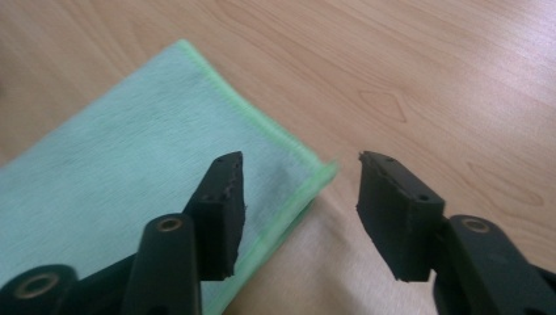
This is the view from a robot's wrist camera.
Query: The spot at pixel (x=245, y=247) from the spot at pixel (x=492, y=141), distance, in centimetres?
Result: About 14.2 cm, straight-line.
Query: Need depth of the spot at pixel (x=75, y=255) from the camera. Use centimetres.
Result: Roughly 12.7 cm from the viewpoint.
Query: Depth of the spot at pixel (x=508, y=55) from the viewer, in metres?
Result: It's about 0.180 m away.
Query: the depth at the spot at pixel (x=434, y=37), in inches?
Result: The depth is 7.4 in.
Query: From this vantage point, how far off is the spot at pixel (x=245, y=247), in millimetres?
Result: It's roughly 115 mm from the lens.
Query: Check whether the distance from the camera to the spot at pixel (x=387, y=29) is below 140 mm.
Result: no
